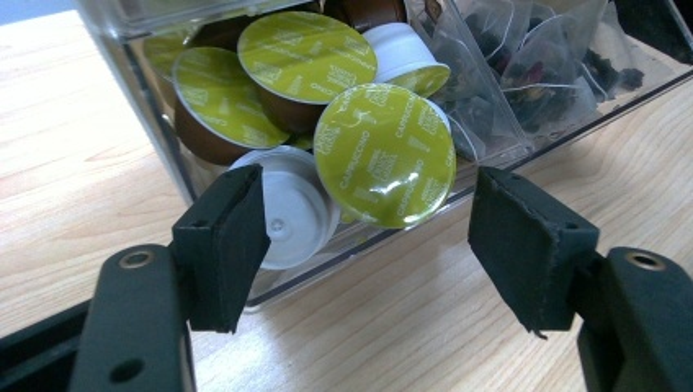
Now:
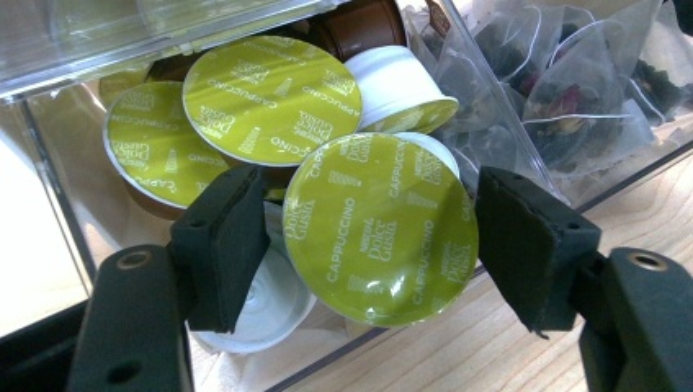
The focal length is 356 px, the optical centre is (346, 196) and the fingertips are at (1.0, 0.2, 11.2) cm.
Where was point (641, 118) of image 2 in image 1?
[588, 91]
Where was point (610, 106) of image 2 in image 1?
[565, 80]
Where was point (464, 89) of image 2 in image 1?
[453, 64]
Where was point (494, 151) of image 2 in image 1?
[475, 116]
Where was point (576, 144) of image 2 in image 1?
[539, 109]
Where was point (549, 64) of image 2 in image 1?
[520, 47]
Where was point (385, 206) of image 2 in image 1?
[391, 142]
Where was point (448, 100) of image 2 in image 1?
[443, 67]
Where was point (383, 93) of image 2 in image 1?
[391, 59]
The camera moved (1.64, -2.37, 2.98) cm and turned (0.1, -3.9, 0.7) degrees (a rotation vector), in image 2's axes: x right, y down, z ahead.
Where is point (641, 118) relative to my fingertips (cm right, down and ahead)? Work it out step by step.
In image 1: (588, 91)
Lens distortion: small
With the camera's turn undone = (588, 91) rotated by (-0.1, 3.9, -0.7) degrees = (624, 83)
Disparity in y = 83 - 118 = -35 px
Pixels from centre = 83 - 196 = -113 px
Depth = (focal length * move down - pixels from centre * move ahead) / disparity = (356 * (-2.37) - (-113) * 2.98) / (-35) = (-843.72 - (-336.74)) / (-35) = -506.98 / (-35) = 14.5 cm
Right of the camera ~ 12.2 cm
Down from the camera ~ -3.2 cm
From the fingertips = (right, down, depth) - fingertips = (12.2, -3.2, 14.5) - (1.0, 0.2, 11.2) = (11.2, -3.4, 3.3) cm
Between the fingers? no
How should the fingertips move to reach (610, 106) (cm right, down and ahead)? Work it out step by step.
In image 1: (565, 80)
Lens distortion: small
With the camera's turn undone = (565, 80) rotated by (-0.1, 3.9, -0.7) degrees = (598, 72)
Disparity in y = 72 - 106 = -34 px
Pixels from centre = 72 - 196 = -124 px
Depth = (focal length * move down - pixels from centre * move ahead) / disparity = (356 * (-2.37) - (-124) * 2.98) / (-34) = (-843.72 - (-369.52)) / (-34) = -474.2 / (-34) = 13.9 cm
Right of the camera = (x - centre x) * depth / focal length = (610 - 346) * 13.9 / 356 = 10.3 cm
Down from the camera = (y - centre y) * depth / focal length = (106 - 196) * 13.9 / 356 = -3.5 cm
From the fingertips = (right, down, depth) - fingertips = (10.3, -3.5, 13.9) - (1.0, 0.2, 11.2) = (9.3, -3.7, 2.7) cm
Between the fingers? no
